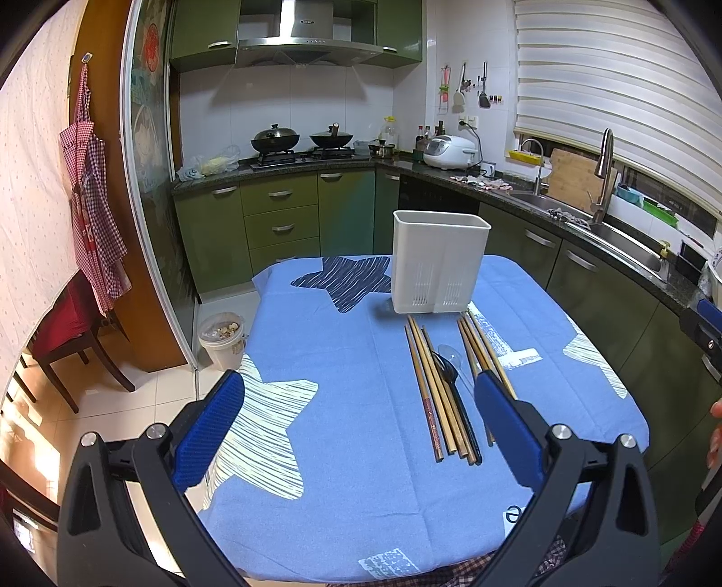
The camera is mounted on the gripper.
- pixel 505,336 distance to camera: 40.4 cm.
- pixel 585,230 camera distance: 68.9 cm.
- depth reading for pixel 462,295: 43.9 cm.
- farther target (pixel 490,125, pixel 319,87): Pixel 319,87.
- pixel 369,127 ↔ pixel 319,87 distance: 55.3 cm.
- pixel 369,127 observed depth: 201.5 cm.
- Euclidean distance pixel 505,336 to pixel 462,295: 10.0 cm.
- range to pixel 399,377: 34.3 cm.
